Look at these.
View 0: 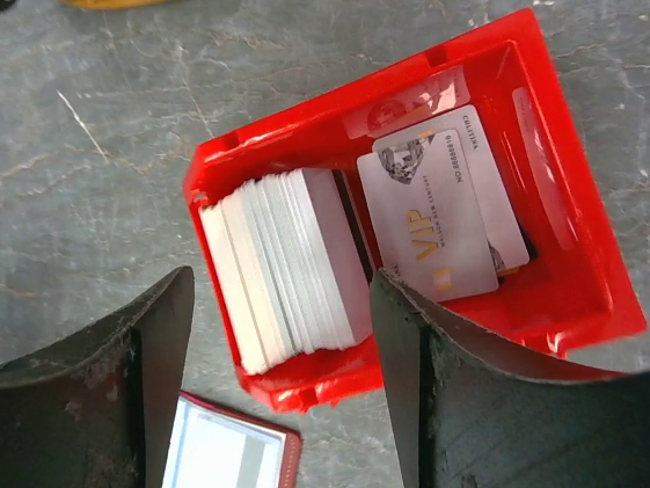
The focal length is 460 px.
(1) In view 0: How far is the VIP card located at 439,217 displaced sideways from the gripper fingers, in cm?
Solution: 8.3 cm right
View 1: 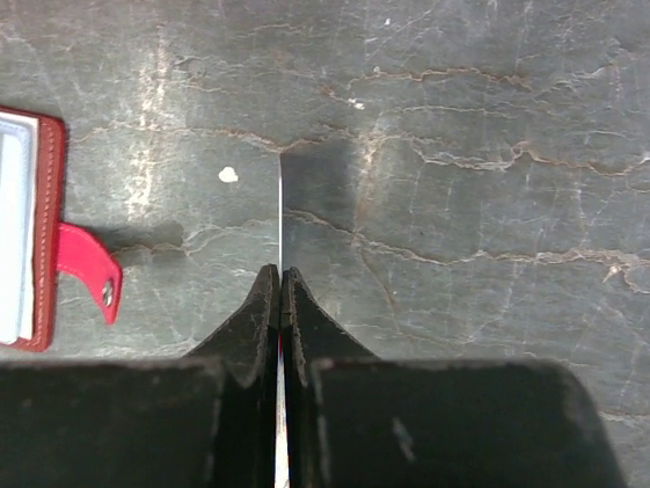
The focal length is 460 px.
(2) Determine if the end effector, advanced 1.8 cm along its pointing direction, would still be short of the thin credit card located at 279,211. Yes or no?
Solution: yes
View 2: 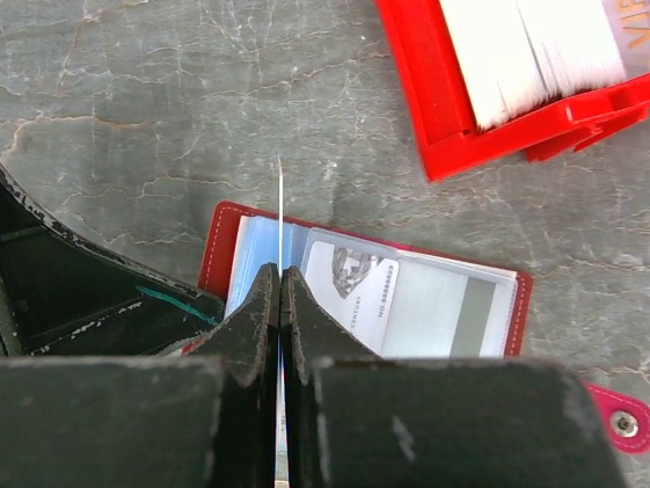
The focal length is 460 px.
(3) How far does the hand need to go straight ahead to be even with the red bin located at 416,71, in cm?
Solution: 9.6 cm
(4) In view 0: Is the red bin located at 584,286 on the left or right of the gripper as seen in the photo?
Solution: right
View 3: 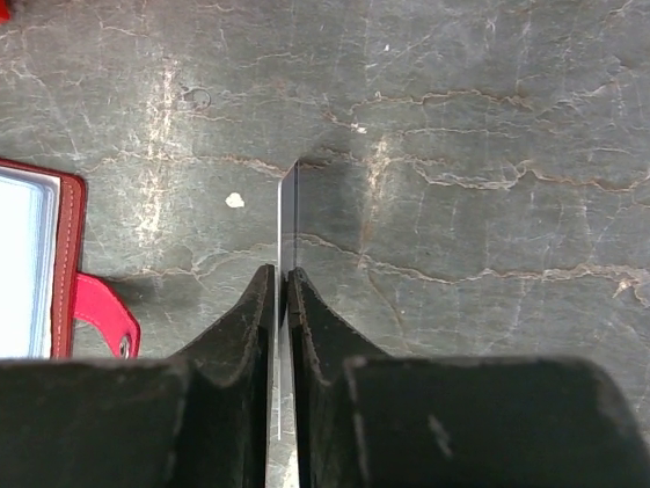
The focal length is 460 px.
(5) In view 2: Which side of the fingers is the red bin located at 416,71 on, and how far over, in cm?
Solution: 6.0 cm right
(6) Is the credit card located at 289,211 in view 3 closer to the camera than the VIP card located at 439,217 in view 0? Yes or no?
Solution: yes
